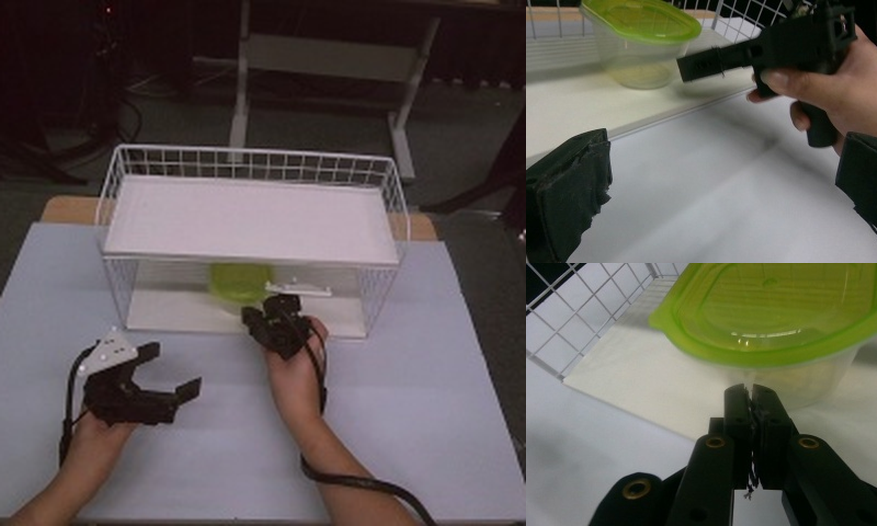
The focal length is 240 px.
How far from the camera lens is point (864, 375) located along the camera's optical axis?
0.13m

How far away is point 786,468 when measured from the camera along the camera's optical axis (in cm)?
7.4

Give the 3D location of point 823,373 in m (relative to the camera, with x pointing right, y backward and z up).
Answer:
(0.070, -0.130, 0.012)

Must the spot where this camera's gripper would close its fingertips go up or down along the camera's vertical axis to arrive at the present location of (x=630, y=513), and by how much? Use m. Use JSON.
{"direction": "down", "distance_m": 0.017}

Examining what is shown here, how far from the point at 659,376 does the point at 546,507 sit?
4.66 inches

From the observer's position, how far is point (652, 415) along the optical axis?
0.544 ft

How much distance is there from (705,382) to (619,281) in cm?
24.8

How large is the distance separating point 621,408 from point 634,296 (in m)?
0.17

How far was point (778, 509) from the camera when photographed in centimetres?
12.0

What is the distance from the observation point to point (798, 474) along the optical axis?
0.06m

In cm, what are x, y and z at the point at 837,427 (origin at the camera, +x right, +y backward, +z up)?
(7.1, -11.7, -1.7)

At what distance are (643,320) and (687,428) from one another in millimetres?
133

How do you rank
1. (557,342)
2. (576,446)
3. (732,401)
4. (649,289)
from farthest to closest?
(557,342)
(649,289)
(576,446)
(732,401)

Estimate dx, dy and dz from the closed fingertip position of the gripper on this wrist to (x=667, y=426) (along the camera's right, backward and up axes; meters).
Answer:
(-0.042, -0.046, -0.012)

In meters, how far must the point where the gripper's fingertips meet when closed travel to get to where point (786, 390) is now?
0.03

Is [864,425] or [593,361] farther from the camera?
[593,361]

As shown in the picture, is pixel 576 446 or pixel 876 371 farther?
pixel 576 446

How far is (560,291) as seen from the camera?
390mm

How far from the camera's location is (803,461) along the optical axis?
6.0cm

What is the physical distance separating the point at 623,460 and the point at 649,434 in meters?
0.03

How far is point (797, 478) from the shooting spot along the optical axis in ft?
0.20

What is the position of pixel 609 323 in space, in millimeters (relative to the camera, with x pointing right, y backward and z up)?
(-103, -281, 81)

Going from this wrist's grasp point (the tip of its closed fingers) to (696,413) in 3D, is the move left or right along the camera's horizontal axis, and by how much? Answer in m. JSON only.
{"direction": "left", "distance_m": 0.022}

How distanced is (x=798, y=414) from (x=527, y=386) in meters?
0.27

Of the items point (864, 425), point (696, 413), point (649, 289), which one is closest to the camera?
point (864, 425)

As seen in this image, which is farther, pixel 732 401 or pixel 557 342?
pixel 557 342

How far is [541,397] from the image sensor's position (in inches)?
9.72
